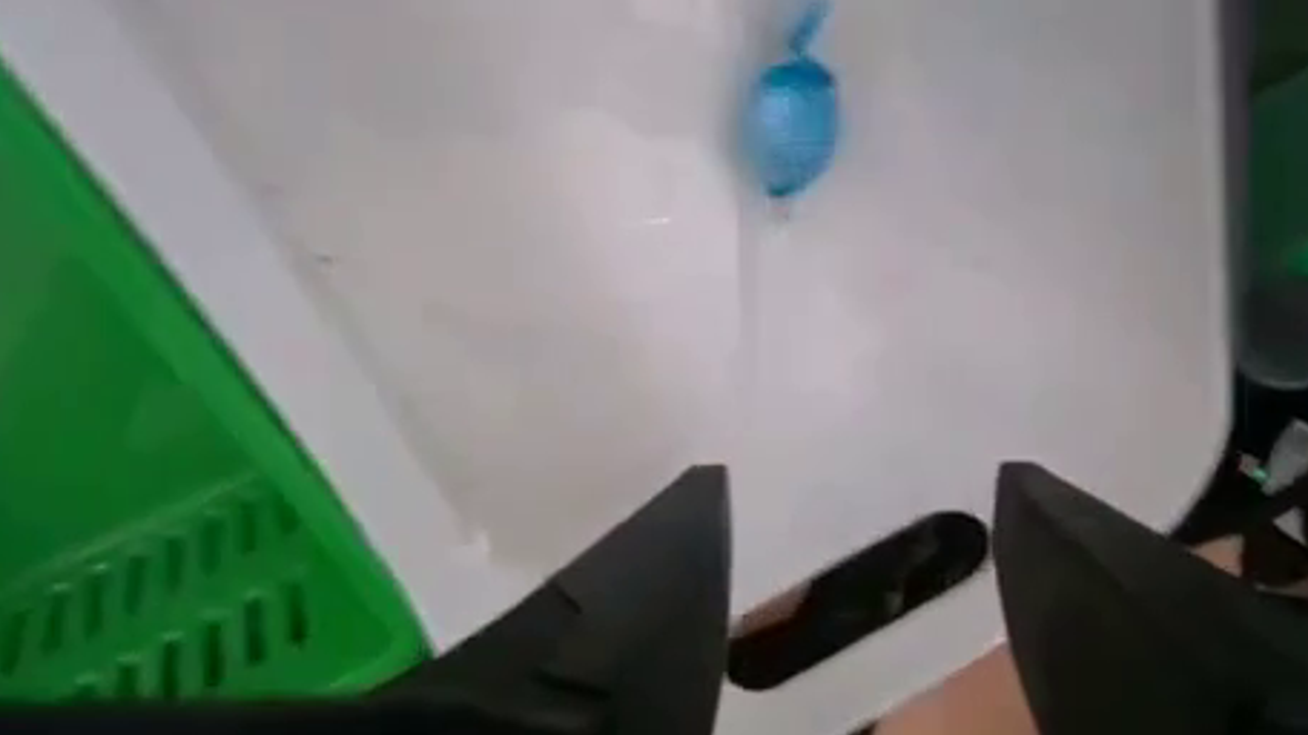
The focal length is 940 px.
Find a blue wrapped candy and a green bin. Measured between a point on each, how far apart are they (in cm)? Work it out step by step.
Blue wrapped candy: at (790, 116), depth ~ 17.6 cm
Green bin: at (70, 555), depth ~ 17.1 cm
Offset in the image plane ~ 15.6 cm
Depth offset = 17.6 - 17.1 = 0.5 cm
Total distance = sqrt(offset in the image plane**2 + depth offset**2) = sqrt(15.6**2 + 0.5**2) = 15.6 cm
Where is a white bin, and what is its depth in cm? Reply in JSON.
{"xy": [560, 265], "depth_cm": 18.3}
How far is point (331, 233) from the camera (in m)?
0.16
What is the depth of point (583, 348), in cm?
19.1
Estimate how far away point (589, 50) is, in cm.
16.8
